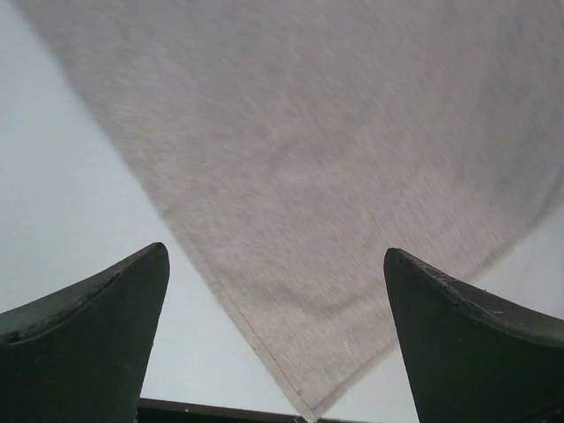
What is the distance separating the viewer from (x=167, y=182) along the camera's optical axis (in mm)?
307

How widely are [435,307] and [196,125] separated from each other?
0.256 m

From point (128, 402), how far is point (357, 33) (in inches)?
13.66

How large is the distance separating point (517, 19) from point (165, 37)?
37.8 centimetres

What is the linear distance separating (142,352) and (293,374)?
0.891 ft

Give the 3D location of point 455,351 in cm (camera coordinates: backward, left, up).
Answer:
(-9.1, -4.2, -3.4)

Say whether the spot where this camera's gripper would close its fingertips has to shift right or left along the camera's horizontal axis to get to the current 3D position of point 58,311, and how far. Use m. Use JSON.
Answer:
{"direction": "left", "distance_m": 0.047}

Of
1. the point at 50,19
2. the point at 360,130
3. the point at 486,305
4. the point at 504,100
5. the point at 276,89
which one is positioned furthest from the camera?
the point at 504,100

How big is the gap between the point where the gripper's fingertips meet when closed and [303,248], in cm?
20.8

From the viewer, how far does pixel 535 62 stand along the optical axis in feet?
1.412

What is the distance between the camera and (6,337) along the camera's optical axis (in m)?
0.065

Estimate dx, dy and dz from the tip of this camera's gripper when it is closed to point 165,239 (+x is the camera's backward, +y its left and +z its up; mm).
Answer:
(-162, 93, -4)

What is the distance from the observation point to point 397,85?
37.2 centimetres

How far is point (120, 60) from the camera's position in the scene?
0.940ft

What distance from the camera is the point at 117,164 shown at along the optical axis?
293 millimetres

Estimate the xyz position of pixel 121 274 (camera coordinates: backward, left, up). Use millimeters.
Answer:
(-110, 47, -19)

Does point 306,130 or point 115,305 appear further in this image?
point 306,130

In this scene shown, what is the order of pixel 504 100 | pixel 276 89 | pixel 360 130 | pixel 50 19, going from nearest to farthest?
pixel 50 19 < pixel 276 89 < pixel 360 130 < pixel 504 100

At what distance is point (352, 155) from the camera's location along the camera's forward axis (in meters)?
0.363

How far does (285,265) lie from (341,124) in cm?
14.1

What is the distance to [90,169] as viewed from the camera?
0.941 ft

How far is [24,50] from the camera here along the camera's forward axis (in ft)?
0.869

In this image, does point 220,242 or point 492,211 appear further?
point 492,211

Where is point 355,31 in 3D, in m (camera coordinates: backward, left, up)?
(-0.351, -0.068, 0.167)

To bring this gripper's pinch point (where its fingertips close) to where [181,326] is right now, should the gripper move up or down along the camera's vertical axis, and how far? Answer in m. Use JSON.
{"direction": "down", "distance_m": 0.081}

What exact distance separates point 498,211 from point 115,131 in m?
0.408

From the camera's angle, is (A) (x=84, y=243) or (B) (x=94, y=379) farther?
(A) (x=84, y=243)
